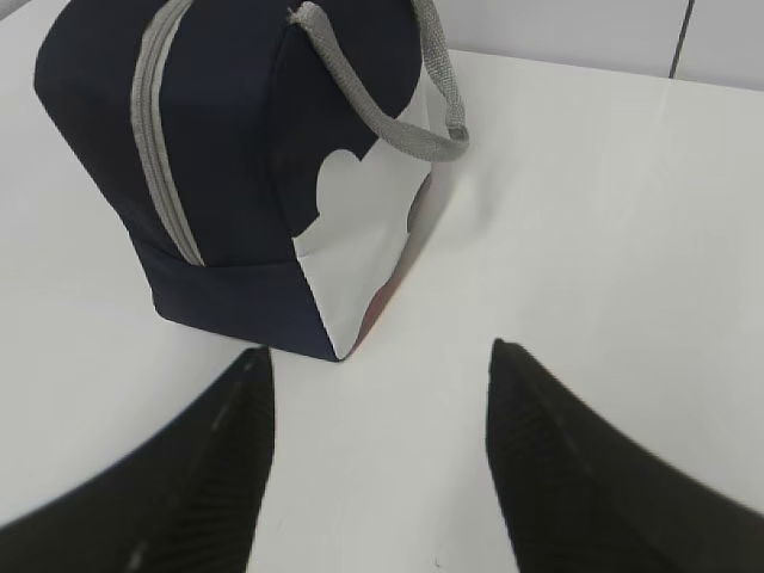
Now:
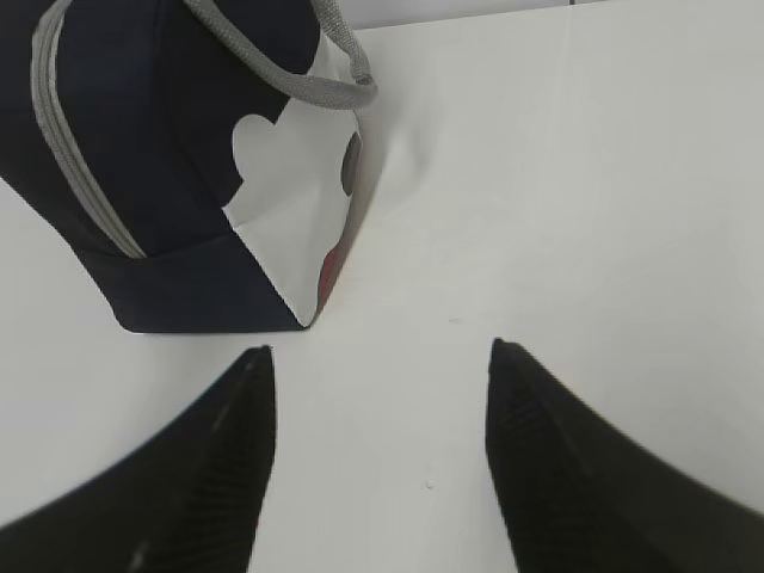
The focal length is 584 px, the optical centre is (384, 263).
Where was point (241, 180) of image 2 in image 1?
[317, 214]
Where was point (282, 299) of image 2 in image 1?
[326, 331]
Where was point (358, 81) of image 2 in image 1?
[453, 135]
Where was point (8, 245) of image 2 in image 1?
[55, 192]
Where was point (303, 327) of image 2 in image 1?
[339, 359]
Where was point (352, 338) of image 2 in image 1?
[385, 384]
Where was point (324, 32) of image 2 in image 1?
[425, 69]
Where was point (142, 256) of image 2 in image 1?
[201, 264]
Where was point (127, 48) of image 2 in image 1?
[241, 72]
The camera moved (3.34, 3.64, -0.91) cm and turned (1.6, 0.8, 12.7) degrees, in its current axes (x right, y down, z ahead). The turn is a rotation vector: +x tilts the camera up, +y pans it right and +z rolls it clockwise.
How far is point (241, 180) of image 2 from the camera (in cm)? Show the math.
Match in image 1: (317, 214)
Lens distortion: small
Without the rotation = (317, 214) rotated by (-1.6, -0.8, -12.7) degrees = (302, 247)
Shift in y = 247 - 180 = 67 px
Pixels from centre = 247 - 263 = -16 px
Depth = (focal length * move down - pixels from centre * move ahead) / shift = (584 * 3.64 - (-16) * (-0.91)) / 67 = (2125.76 - 14.56) / 67 = 2111.2 / 67 = 31.5 cm
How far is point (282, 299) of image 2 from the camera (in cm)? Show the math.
Match in image 1: (326, 331)
Lens distortion: small
Without the rotation = (326, 331) rotated by (-1.6, -0.8, -12.7) degrees = (336, 360)
Shift in y = 360 - 299 = 61 px
Pixels from centre = 360 - 263 = 97 px
Depth = (focal length * move down - pixels from centre * move ahead) / shift = (584 * 3.64 - 97 * (-0.91)) / 61 = (2125.76 - (-88.27)) / 61 = 2214.03 / 61 = 36.3 cm
